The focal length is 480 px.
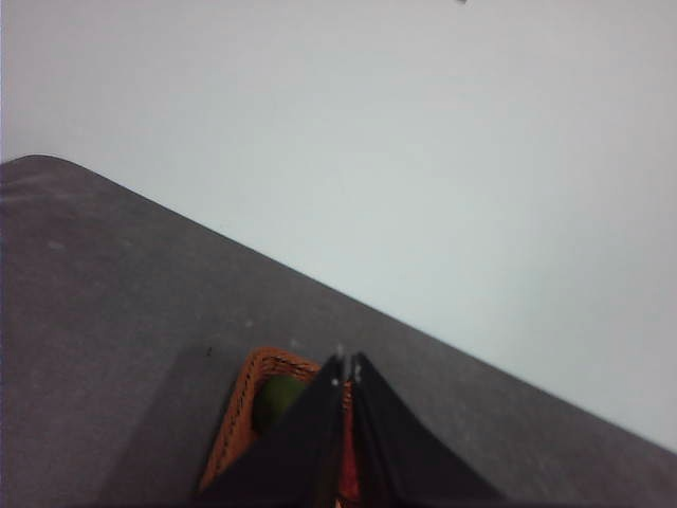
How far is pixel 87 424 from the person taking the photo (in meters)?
0.388

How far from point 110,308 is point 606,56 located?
721mm

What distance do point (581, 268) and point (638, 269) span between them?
96mm

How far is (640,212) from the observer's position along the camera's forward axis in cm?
77.1

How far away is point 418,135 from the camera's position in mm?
722

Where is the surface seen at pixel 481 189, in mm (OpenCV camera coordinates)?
(203, -99, 755)

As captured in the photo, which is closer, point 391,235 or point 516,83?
point 516,83

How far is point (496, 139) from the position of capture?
28.54 inches

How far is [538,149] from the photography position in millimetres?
731

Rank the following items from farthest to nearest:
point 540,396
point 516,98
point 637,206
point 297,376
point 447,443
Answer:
point 540,396 → point 637,206 → point 516,98 → point 447,443 → point 297,376

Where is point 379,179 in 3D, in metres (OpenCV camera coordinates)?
(0.042, -0.115, 0.748)

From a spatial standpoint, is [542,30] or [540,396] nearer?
[542,30]

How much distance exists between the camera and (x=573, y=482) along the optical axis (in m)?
0.684

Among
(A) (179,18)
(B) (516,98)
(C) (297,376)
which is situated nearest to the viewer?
(C) (297,376)

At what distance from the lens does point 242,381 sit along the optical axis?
427 millimetres

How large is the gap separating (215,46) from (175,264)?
308 millimetres

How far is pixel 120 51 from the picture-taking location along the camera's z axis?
67.4 centimetres

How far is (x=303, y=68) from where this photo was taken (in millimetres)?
685

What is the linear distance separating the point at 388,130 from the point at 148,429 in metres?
0.507

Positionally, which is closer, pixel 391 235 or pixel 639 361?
pixel 391 235

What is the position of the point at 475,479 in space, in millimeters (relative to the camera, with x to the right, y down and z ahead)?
(19, 35, 74)

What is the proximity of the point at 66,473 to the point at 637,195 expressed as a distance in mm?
813

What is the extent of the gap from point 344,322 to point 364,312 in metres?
0.072
